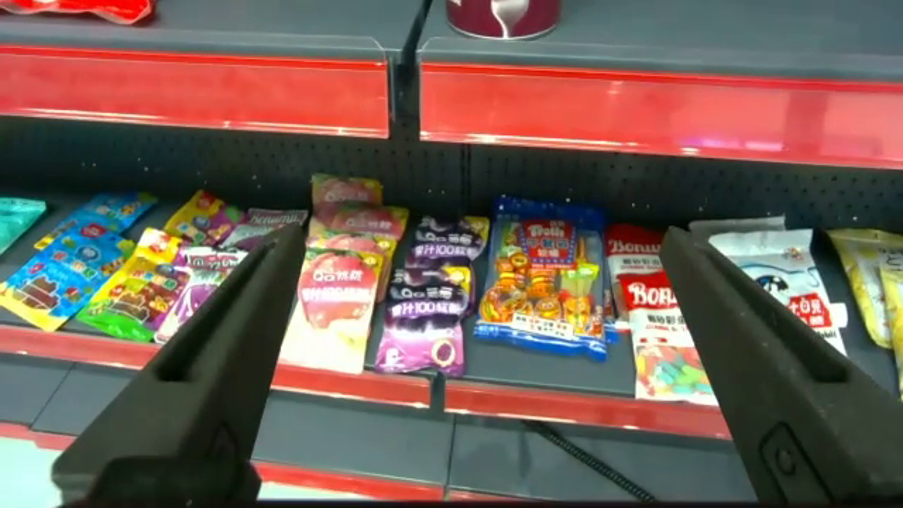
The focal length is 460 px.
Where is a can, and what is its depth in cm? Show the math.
Pixel: (512, 20)
Edge pixels: (449, 19), (558, 19)
Apparent size = 558 − 449 = 109 px
Actual size ≈ 5.9 cm
Depth = focal length × actual size / apparent size = 460 × 5.9 / 109 = 24.9 cm
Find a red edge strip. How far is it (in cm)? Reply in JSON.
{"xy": [390, 388], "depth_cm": 56.3}
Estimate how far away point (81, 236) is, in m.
0.705
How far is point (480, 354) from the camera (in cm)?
56.8
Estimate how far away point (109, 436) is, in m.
0.068
